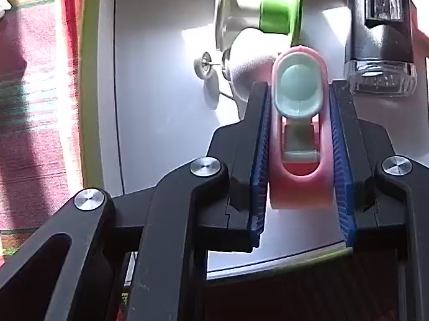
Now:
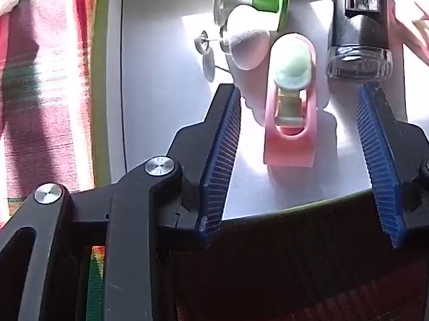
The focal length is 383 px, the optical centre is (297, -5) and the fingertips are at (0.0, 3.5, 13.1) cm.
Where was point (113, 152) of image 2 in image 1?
[108, 182]
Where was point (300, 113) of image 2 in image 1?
[313, 144]
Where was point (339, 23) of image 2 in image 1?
[358, 35]
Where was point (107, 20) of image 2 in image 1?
[97, 34]
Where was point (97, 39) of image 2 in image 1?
[87, 55]
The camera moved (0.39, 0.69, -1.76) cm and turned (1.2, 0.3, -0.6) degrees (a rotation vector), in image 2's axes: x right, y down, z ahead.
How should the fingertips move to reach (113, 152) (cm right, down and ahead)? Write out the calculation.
In image 1: (108, 182)
Lens distortion: too large to triangulate
Estimated depth ≈ 11.1 cm
Right of the camera ≈ -6.2 cm
Down from the camera ≈ 5.3 cm
Offset = (right, down, depth) − fingertips = (-6.2, 5.3, 11.1) − (0.0, 3.5, 13.1) = (-6.2, 1.8, -2.0) cm
Between the fingers? no
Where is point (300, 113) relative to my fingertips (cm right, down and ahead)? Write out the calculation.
In image 1: (313, 144)
Lens distortion: too large to triangulate
Estimated depth ≈ 12.9 cm
Right of the camera = (x − centre x) × depth / focal length = (300 − 297) × 12.9 / 383 = 0.1 cm
Down from the camera = (y − centre y) × depth / focal length = (113 − (-5)) × 12.9 / 383 = 4.0 cm
Offset = (right, down, depth) − fingertips = (0.1, 4.0, 12.9) − (0.0, 3.5, 13.1) = (0.1, 0.5, -0.2) cm
Between the fingers? yes
